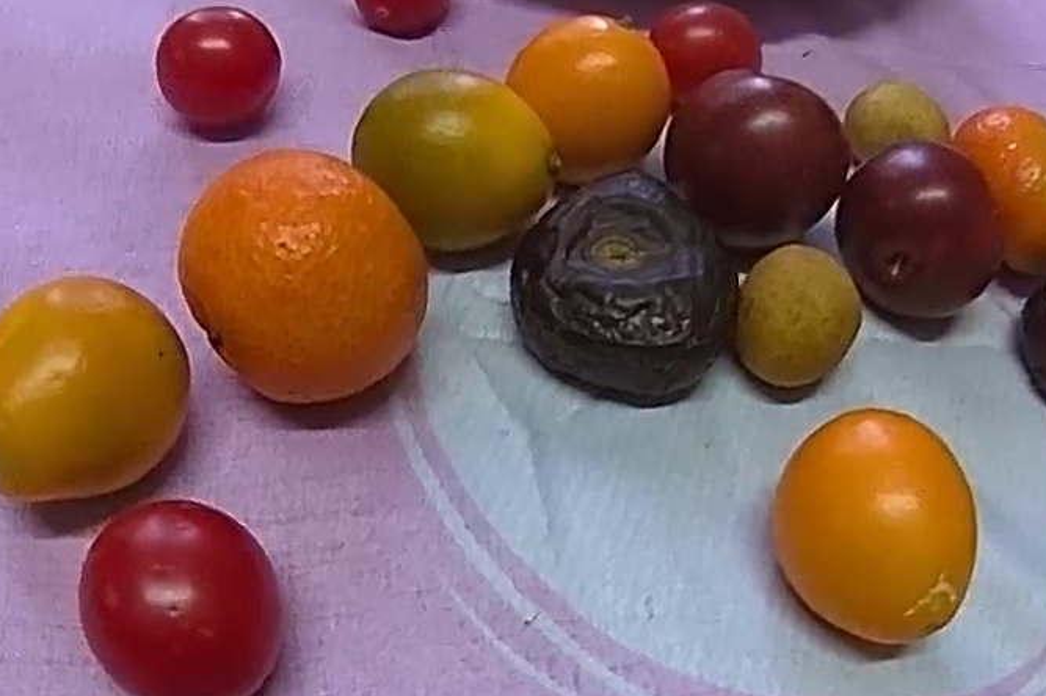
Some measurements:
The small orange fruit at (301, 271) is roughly 3.8 centimetres across.
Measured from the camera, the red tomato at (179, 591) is 12.9 centimetres away.
